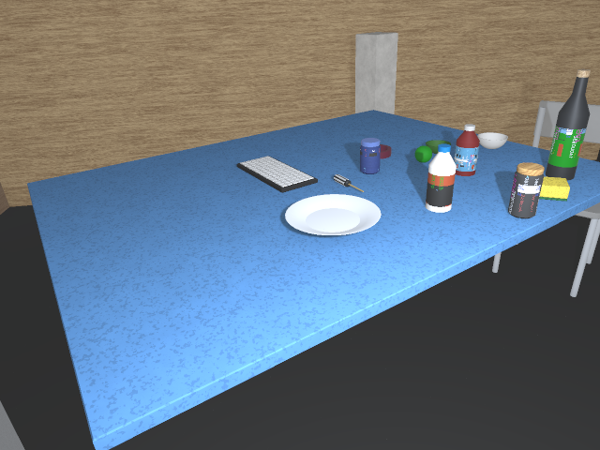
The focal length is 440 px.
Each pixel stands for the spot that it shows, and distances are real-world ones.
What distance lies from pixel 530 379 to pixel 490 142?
37.41 inches

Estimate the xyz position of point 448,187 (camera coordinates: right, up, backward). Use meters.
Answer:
(0.372, 0.095, -1.096)

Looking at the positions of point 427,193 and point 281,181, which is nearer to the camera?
point 427,193

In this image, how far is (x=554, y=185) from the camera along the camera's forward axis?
1149 millimetres

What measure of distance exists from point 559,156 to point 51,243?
1.389 metres

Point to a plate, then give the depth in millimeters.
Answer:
[333,215], 1134 millimeters

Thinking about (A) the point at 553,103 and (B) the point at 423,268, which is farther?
(A) the point at 553,103

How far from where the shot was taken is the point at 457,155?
133.3cm

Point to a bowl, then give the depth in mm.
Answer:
(492, 143), 1528 mm

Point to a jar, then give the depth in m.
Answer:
[526,190], 1.035 m

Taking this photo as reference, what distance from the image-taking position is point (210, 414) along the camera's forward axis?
1654 millimetres

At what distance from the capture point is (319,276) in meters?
0.893

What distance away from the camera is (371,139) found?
1.380m

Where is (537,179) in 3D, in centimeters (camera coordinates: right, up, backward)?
(55.3, 10.6, -101.9)

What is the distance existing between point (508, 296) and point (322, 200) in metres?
1.476

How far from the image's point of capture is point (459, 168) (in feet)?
4.390

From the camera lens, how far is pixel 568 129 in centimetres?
121.4

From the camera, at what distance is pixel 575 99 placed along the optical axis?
1.192 metres

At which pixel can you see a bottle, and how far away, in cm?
(441,181), 108.9 cm

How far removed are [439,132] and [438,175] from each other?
772mm
